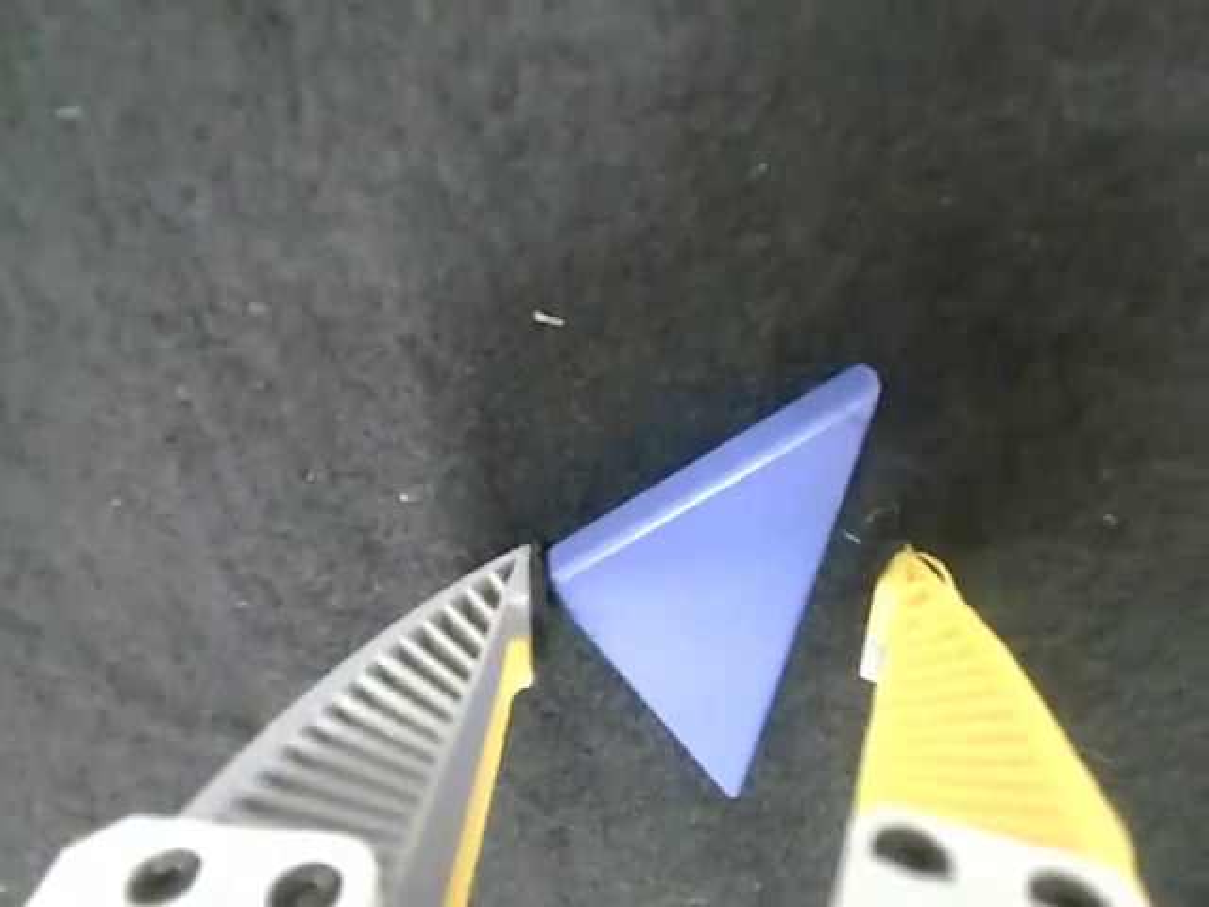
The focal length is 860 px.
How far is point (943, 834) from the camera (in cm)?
7.4
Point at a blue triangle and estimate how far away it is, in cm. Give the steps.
Pixel: (718, 626)
Edge pixels: (606, 514), (811, 586)
Apparent size = √((811 − 606)² + (586 − 514)²) = 217 px
True size ≈ 2.8 cm
Depth = focal length × true size / apparent size = 860 × 2.8 / 217 = 11.1 cm
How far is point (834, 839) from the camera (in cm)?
13.9
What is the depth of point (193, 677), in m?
0.123
